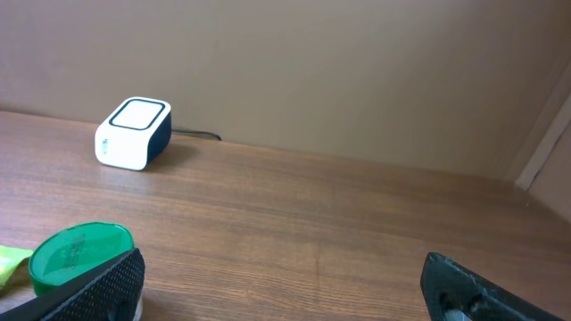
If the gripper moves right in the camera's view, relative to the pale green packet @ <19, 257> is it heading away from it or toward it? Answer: away from it
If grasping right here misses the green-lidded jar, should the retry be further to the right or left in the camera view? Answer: left
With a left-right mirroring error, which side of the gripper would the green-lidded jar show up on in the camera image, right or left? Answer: right
